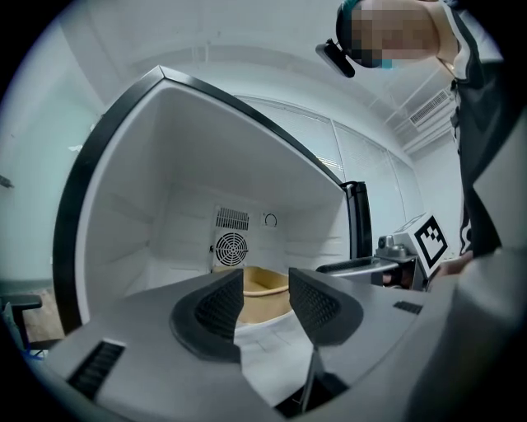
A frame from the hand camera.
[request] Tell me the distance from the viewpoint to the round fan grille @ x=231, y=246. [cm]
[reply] 29 centimetres
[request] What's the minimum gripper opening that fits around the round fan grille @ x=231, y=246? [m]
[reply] 0.08 metres
